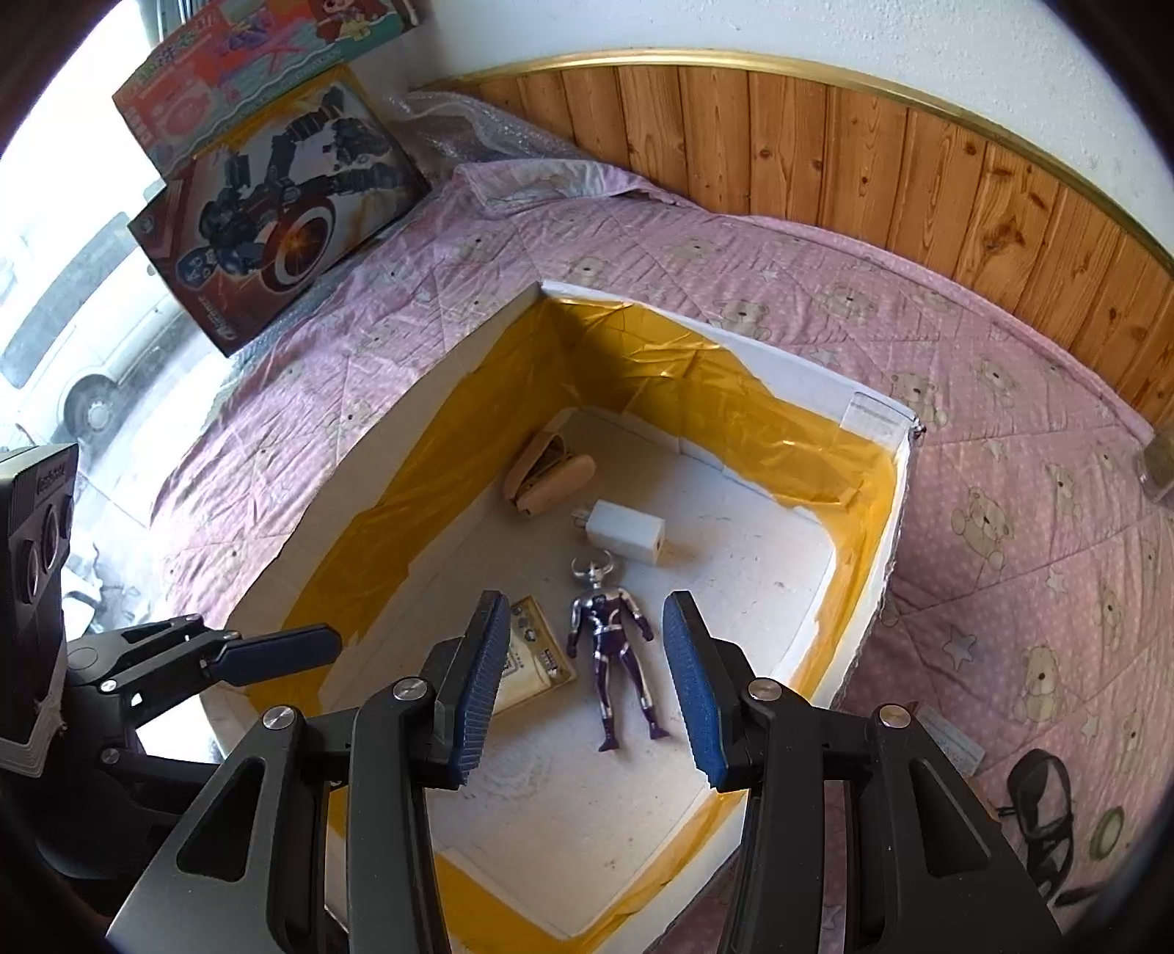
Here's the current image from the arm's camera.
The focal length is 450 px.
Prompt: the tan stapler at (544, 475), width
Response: 43 mm

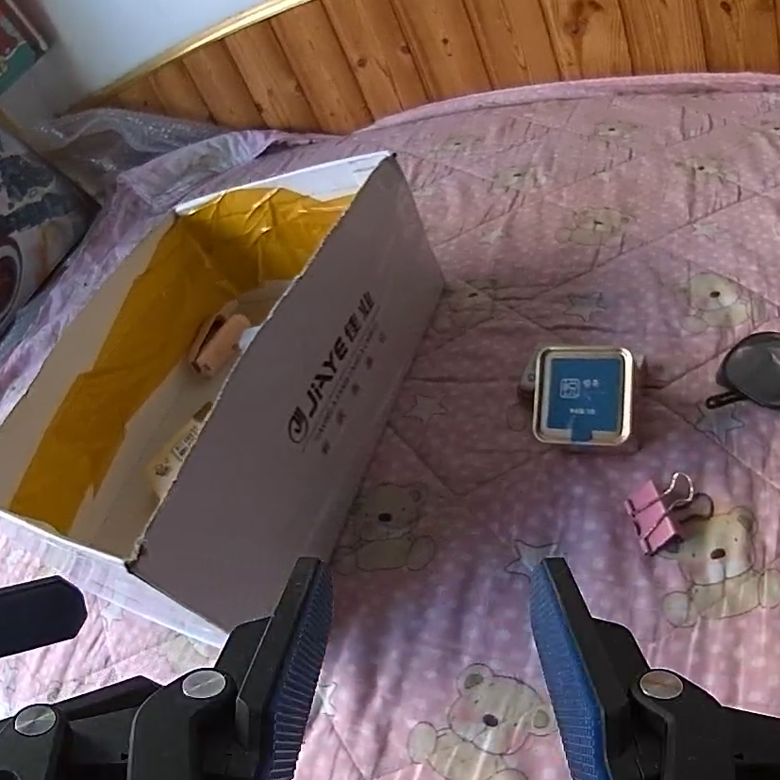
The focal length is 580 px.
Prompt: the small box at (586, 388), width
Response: 48 mm

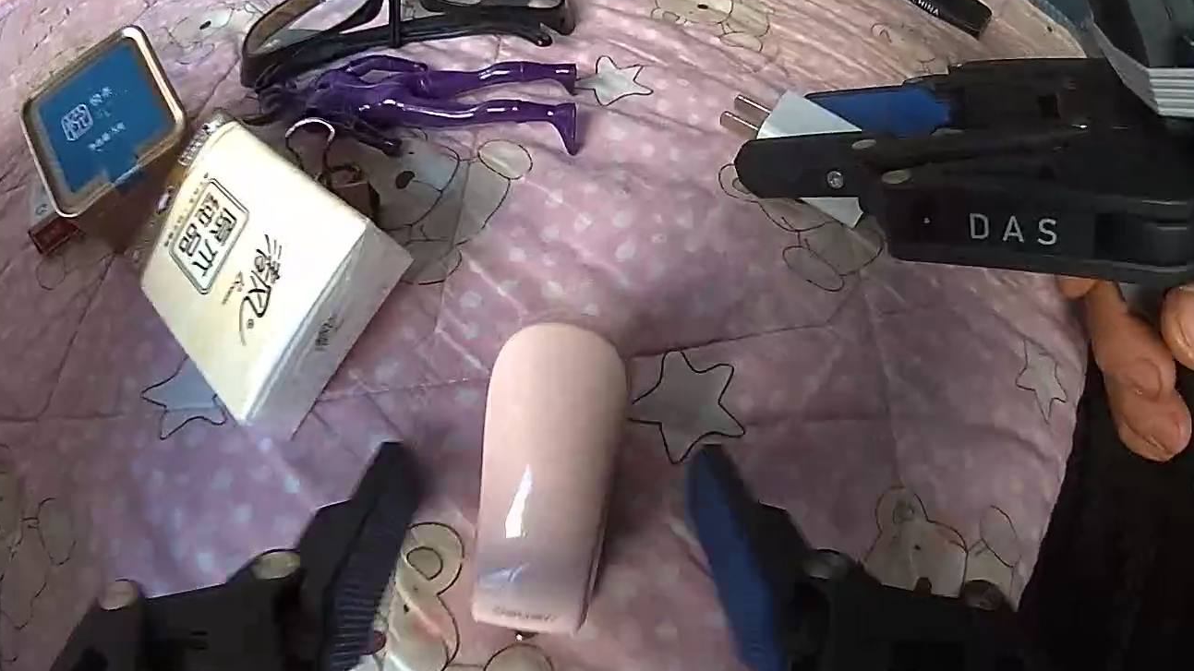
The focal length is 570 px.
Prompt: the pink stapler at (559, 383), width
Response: 23 mm

